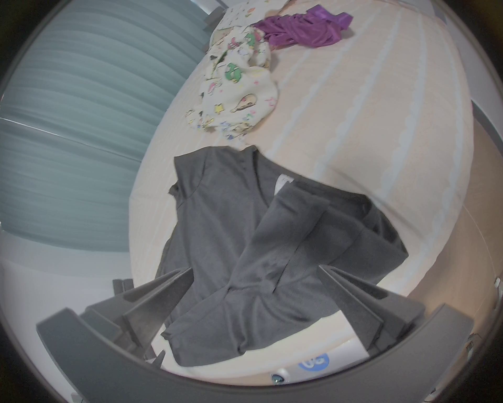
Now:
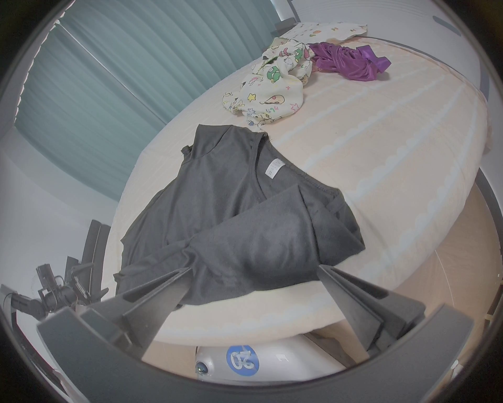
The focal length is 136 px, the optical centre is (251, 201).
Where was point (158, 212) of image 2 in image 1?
[175, 264]
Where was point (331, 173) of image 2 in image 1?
[349, 174]
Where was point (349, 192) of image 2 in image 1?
[376, 193]
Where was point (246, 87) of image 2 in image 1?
[207, 98]
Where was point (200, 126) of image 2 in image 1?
[175, 158]
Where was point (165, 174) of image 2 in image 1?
[164, 220]
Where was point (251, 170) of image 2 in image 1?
[257, 197]
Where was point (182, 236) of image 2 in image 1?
[215, 288]
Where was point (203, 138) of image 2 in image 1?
[186, 171]
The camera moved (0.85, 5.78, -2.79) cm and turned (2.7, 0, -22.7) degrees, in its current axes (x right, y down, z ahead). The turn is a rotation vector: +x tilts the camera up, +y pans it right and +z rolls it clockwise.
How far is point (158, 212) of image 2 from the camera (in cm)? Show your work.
In image 1: (175, 264)
Lens distortion: too large to triangulate
Estimated depth ≈ 32.4 cm
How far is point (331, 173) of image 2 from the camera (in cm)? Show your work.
In image 1: (349, 174)
Lens distortion: too large to triangulate
Estimated depth ≈ 16.1 cm
